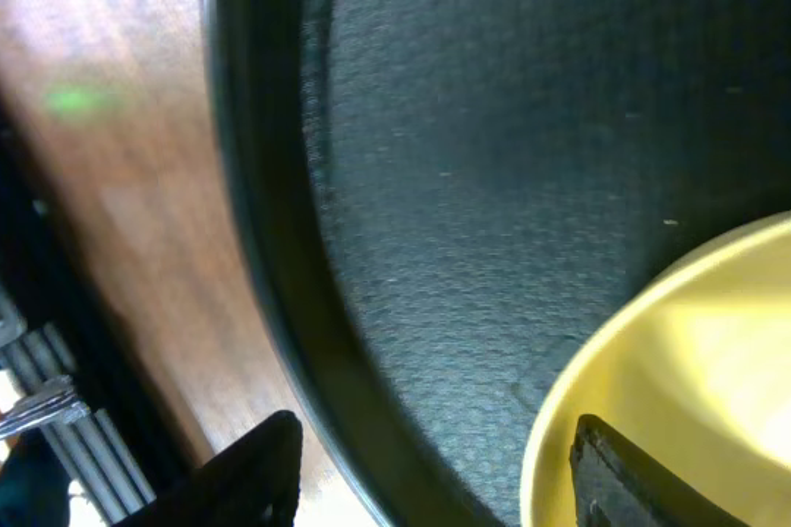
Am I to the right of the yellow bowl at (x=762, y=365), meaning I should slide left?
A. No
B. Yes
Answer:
A
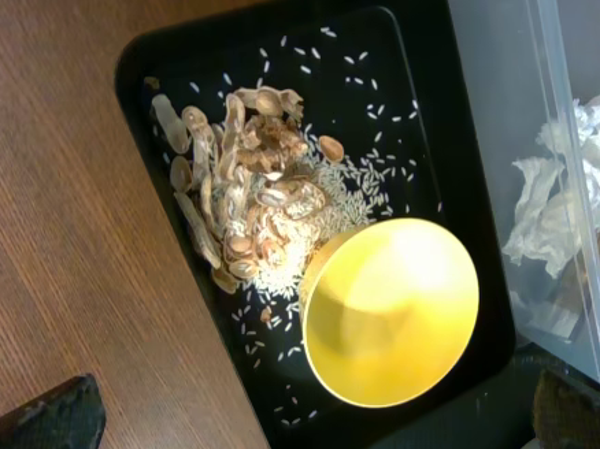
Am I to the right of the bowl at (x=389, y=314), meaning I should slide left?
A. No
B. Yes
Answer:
A
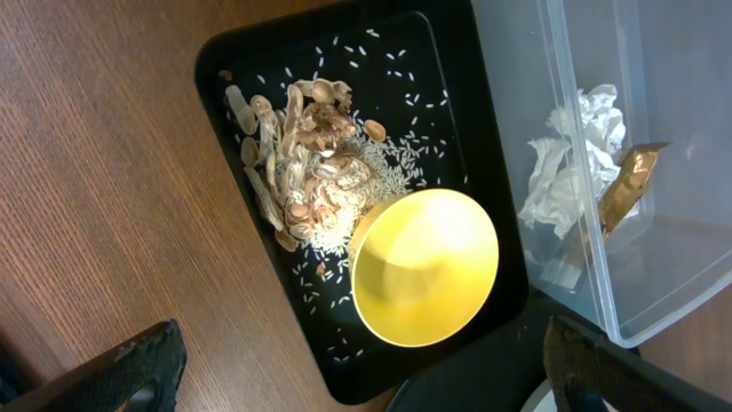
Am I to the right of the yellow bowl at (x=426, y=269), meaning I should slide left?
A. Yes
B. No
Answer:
B
